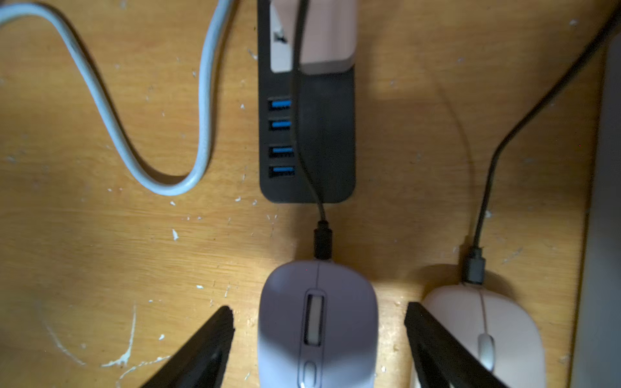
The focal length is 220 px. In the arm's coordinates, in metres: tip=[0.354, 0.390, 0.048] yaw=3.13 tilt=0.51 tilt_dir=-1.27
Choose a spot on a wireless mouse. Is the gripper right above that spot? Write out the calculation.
Wireless mouse: at (318, 307)
Going straight down, the gripper lands at: (315, 315)
Gap right in the image ≈ 0.001 m
Gap up in the image ≈ 0.003 m
Image right, in the arm's axes = (cos(yaw), sin(yaw)) = (cos(3.13), sin(3.13)) = (-1.000, 0.012)
Image up, in the arm's axes = (-sin(yaw), cos(yaw)) = (-0.012, -1.000)
Move = gap right · image right + gap up · image up = 0.001 · (-1.000, 0.012) + 0.003 · (-0.012, -1.000) = (-0.001, -0.003) m
New position = tip + move = (0.354, 0.390) + (-0.001, -0.003) = (0.353, 0.387) m
Distance to move = √((-0.001)² + (-0.003)²) = 0.003 m
Lined up (within 0.02 m)? 0.003 < 0.02, so yes
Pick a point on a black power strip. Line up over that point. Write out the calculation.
Black power strip: at (326, 138)
Going straight down, the gripper lands at: (315, 315)
Gap right in the image ≈ 0.004 m
Gap up in the image ≈ 0.074 m
Image right, in the arm's axes = (cos(yaw), sin(yaw)) = (cos(3.13), sin(3.13)) = (-1.000, 0.012)
Image up, in the arm's axes = (-sin(yaw), cos(yaw)) = (-0.012, -1.000)
Move = gap right · image right + gap up · image up = 0.004 · (-1.000, 0.012) + 0.074 · (-0.012, -1.000) = (-0.005, -0.074) m
New position = tip + move = (0.354, 0.390) + (-0.005, -0.074) = (0.349, 0.316) m
Distance to move = √((-0.005)² + (-0.074)²) = 0.074 m
Lined up before the move (within 0.02 m)? 0.074 ≥ 0.02, so no
